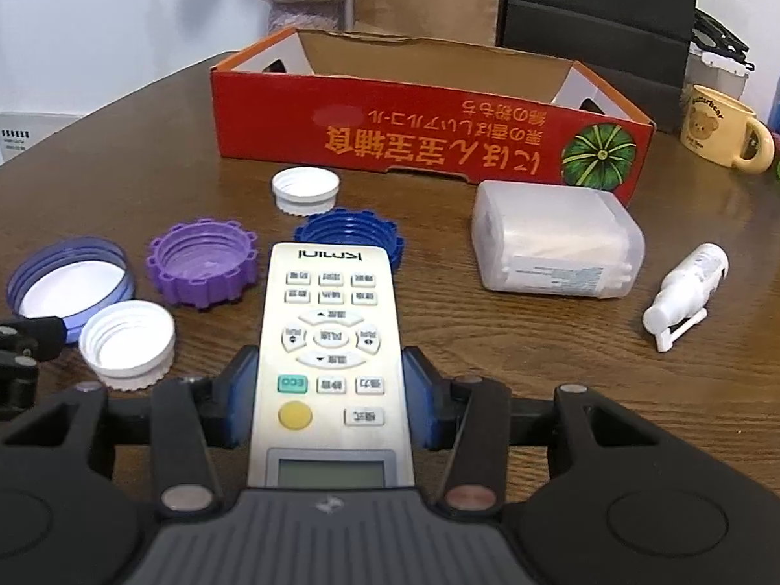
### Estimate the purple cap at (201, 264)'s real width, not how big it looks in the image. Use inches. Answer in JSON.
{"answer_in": 2.0}

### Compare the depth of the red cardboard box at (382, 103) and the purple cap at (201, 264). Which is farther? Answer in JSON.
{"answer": "red cardboard box"}

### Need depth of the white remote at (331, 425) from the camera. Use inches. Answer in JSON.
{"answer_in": 4.7}

